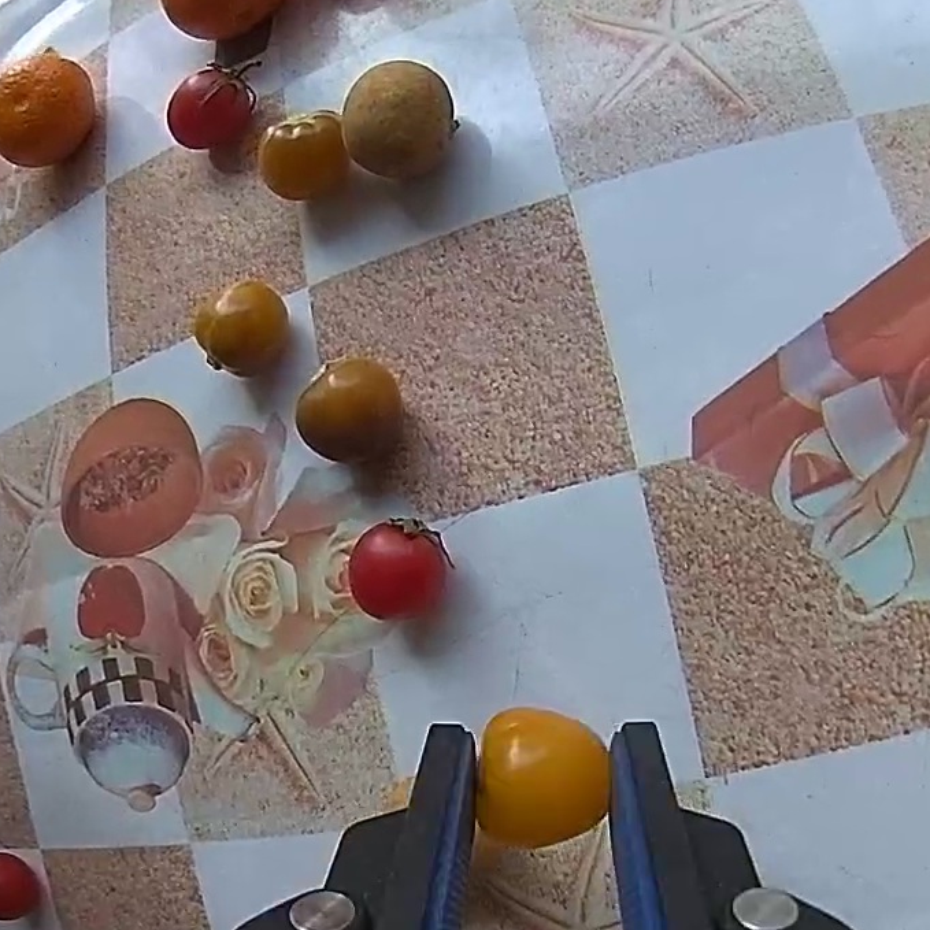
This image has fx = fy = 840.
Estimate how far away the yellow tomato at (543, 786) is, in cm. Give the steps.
Actual span ≈ 1.9 cm
Opposite edges: (539, 847), (549, 713)
Span in the image = √((549 - 539)² + (847 - 713)²) = 134 px
Depth = focal length · actual span / span in the image = 840 · 1.9 / 134 = 11.9 cm
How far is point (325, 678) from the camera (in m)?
0.18
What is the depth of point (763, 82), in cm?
16.1
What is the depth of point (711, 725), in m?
0.16
